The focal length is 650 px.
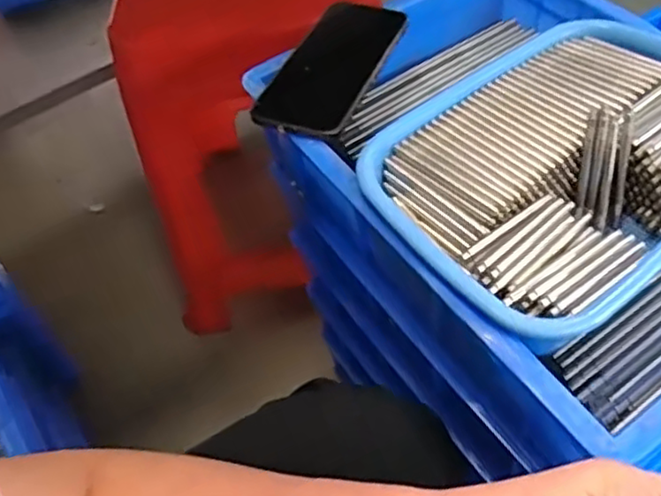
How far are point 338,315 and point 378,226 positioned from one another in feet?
1.138

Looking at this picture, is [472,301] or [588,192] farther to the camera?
[588,192]

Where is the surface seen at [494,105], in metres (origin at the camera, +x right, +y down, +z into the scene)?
(0.129, -0.112, 0.496)

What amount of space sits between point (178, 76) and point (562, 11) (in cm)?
38.5

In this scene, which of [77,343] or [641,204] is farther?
[77,343]

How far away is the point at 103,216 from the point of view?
43.85 inches

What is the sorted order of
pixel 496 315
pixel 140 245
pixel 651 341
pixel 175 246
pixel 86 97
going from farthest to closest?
pixel 86 97 > pixel 140 245 > pixel 175 246 > pixel 651 341 > pixel 496 315

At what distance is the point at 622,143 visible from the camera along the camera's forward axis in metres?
0.448

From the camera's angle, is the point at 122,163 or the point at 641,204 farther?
the point at 122,163

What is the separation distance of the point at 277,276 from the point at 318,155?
44.5 centimetres

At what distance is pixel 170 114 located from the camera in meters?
0.717

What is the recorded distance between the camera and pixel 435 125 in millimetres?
483

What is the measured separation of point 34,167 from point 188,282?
1.565 ft

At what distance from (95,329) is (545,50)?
0.773 m

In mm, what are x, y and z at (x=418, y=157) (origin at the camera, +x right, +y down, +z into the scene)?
(64, -66, 467)

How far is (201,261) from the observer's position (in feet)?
2.884

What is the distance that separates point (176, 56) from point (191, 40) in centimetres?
2.8

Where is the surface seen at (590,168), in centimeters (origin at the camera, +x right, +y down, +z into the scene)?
(19.1, -5.8, 46.1)

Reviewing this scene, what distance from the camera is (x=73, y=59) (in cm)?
141.7

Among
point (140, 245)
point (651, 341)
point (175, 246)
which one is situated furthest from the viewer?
point (140, 245)

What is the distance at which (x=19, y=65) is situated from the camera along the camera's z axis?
1.427 metres

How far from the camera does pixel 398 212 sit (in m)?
0.440

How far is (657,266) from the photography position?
0.374m
